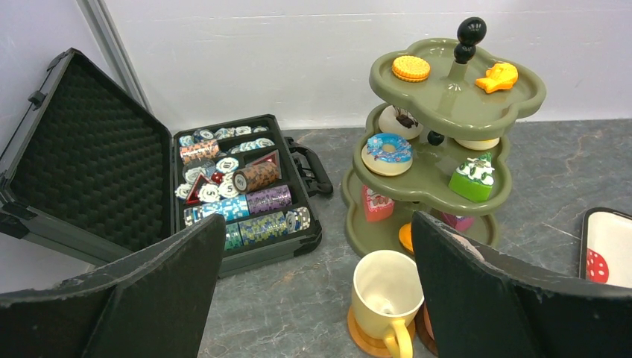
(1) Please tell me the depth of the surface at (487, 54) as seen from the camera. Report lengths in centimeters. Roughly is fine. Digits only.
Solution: 42
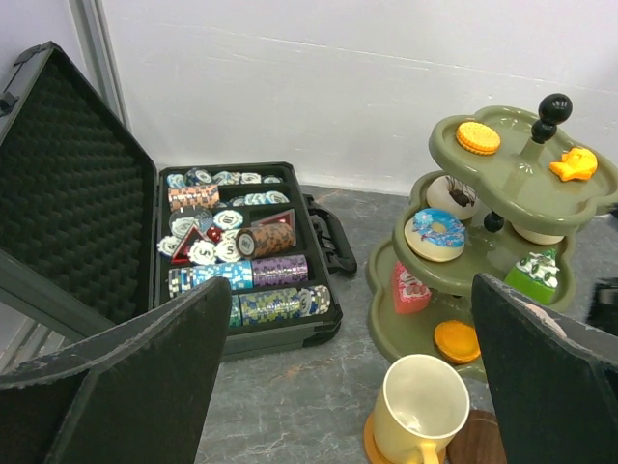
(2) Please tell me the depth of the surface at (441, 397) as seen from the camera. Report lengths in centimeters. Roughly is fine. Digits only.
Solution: 40
